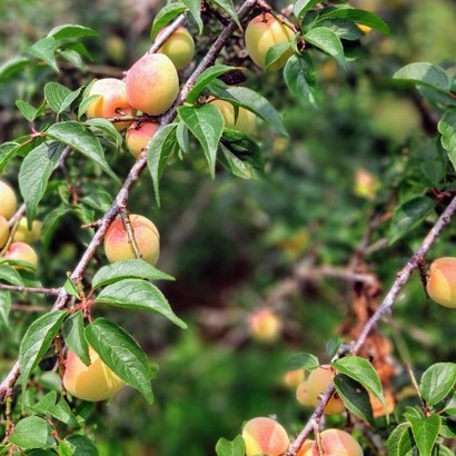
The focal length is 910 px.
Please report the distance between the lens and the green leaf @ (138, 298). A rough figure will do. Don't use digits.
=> Forty-six centimetres.
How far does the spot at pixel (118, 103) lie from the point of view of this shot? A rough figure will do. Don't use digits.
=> Fifty-three centimetres.
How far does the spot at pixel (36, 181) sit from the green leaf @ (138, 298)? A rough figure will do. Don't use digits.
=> Nine centimetres.
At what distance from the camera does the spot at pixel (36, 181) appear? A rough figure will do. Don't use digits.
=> Fifty centimetres.
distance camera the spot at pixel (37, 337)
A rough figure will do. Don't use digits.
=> Forty-seven centimetres.
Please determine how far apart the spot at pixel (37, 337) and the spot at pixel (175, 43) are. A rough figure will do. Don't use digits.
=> Nineteen centimetres.
